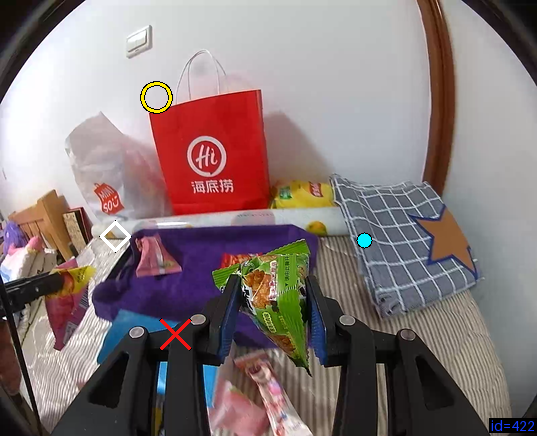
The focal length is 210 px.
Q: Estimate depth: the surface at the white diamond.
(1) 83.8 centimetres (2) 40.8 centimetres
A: 2
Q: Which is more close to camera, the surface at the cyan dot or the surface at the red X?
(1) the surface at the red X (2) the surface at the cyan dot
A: 1
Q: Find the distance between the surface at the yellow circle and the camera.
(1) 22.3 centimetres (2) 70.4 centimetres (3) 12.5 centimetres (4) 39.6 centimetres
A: 4
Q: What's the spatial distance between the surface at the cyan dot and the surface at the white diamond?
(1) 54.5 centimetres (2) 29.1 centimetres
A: 1
